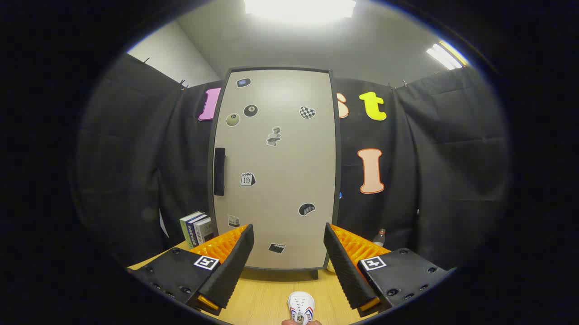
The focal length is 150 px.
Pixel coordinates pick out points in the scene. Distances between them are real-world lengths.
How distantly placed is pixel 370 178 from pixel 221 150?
0.859 m

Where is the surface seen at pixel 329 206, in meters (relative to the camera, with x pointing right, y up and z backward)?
(0.106, -0.126, -0.404)

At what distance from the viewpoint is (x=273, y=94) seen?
0.398 metres

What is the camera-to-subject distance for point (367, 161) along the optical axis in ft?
2.854

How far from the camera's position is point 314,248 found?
40.8cm

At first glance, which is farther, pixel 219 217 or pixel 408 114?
pixel 408 114

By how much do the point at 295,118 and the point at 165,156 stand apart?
3.566 feet

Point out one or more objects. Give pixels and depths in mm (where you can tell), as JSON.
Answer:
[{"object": "table", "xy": [262, 298]}, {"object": "small white shoe", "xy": [301, 307]}, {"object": "nearby closed shoe cabinet door", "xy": [276, 167], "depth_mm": 397}, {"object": "dark handle", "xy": [219, 171], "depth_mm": 364}]

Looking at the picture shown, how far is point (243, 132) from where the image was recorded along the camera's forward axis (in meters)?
0.392

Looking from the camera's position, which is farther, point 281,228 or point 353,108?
point 353,108

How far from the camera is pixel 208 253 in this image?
79 millimetres

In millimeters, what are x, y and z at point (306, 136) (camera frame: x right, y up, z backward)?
(38, 101, -401)

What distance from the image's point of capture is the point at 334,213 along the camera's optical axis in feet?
1.325

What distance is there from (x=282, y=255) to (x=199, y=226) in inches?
15.57

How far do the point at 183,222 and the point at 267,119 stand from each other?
67.9cm

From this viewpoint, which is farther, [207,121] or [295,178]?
[207,121]

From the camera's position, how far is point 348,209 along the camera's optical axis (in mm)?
891

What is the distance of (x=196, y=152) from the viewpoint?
0.886 m
